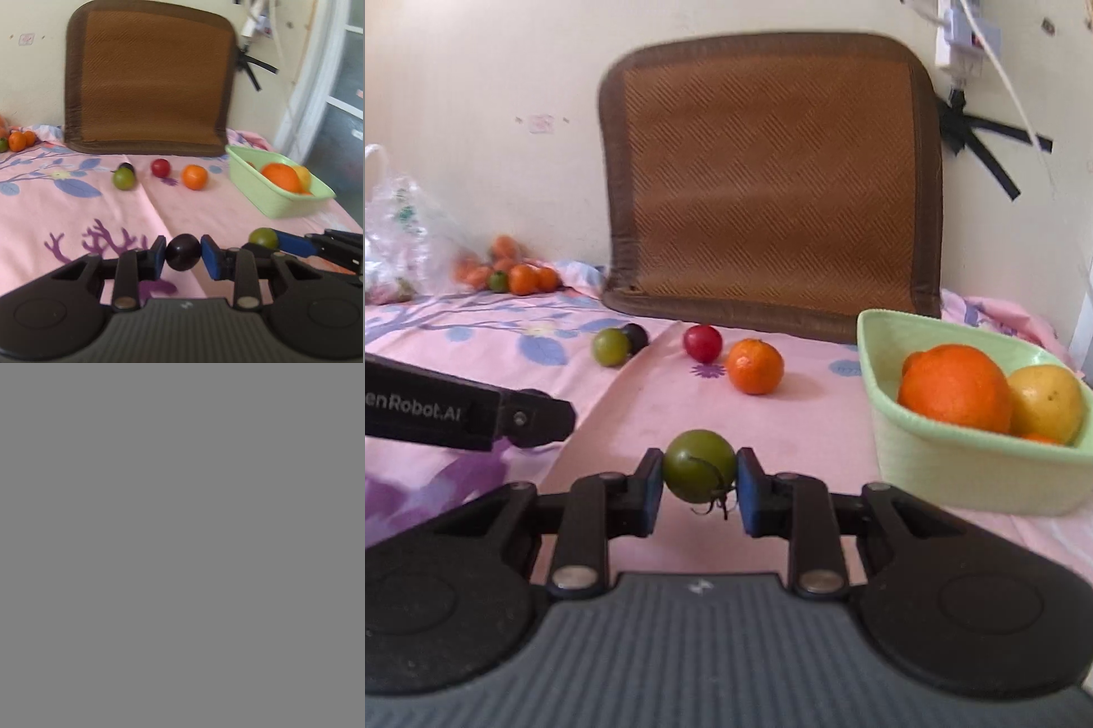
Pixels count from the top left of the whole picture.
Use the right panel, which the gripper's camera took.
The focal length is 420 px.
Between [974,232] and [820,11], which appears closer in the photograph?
[820,11]

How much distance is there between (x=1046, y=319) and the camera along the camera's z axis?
0.428 meters

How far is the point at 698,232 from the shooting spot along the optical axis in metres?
0.452

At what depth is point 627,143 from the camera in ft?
1.386

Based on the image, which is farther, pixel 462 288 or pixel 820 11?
pixel 462 288

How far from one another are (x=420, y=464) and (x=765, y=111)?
43.3 cm

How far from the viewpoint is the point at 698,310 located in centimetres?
41.0

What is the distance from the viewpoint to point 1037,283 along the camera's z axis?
1.358ft

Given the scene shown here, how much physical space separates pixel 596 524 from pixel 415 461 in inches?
6.70

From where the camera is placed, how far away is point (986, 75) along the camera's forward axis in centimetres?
32.3

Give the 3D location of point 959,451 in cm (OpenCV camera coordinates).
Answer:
(9.8, 3.7, 15.6)

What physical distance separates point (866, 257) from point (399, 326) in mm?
492

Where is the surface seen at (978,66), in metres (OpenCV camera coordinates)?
(0.275, -0.314, 0.299)

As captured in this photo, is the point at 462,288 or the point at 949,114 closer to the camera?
the point at 949,114

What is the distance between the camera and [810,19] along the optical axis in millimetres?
337

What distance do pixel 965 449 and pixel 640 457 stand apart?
0.153 m

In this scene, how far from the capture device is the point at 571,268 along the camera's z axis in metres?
0.478
